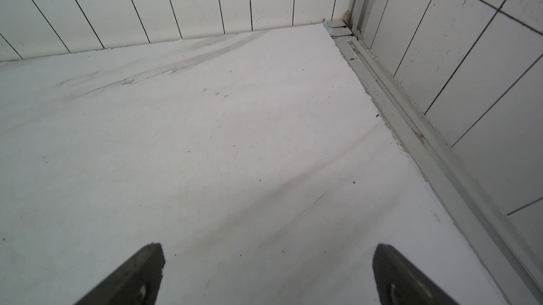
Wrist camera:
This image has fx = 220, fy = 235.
Left or right: where is the metal rail at pixel (415, 135) relative to the jaws?
=> Right
From the tips of the fingers, how far forward along the approach axis is the metal rail at pixel (415, 135) (centimetres)?
=> Around 15.3 centimeters
